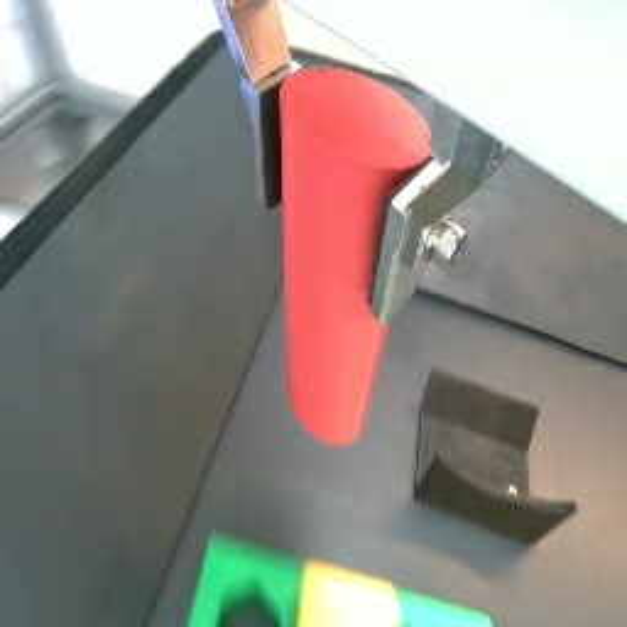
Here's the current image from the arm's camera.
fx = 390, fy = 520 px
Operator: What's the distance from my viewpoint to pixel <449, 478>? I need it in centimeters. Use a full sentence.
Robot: Pixel <449, 478> has a depth from the camera of 35.2 cm.
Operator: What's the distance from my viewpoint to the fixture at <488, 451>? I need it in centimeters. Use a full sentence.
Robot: The fixture at <488, 451> has a depth from the camera of 42.0 cm.
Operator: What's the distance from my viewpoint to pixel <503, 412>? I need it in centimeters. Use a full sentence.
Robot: Pixel <503, 412> has a depth from the camera of 42.3 cm.
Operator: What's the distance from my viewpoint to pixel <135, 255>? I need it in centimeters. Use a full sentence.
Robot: Pixel <135, 255> has a depth from the camera of 36.1 cm.
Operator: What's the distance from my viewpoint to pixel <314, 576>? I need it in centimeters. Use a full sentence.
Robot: Pixel <314, 576> has a depth from the camera of 25.8 cm.
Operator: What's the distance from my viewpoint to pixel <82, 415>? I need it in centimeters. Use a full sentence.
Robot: Pixel <82, 415> has a depth from the camera of 30.3 cm.
